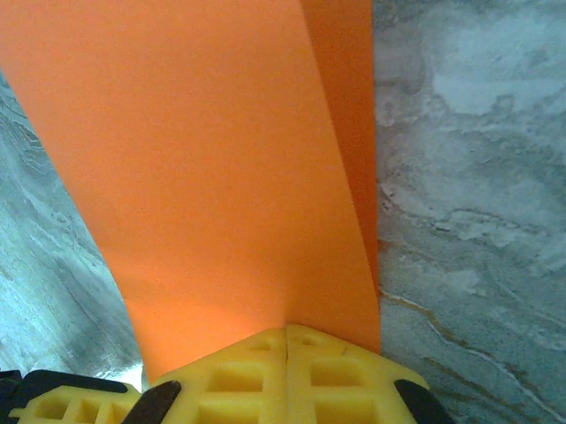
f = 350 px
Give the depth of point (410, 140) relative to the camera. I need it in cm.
approximately 6.4cm
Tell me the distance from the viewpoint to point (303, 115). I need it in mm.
approximately 72mm
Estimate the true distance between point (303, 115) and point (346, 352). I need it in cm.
approximately 5.2cm
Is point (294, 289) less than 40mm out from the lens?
no
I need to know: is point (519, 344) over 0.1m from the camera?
no
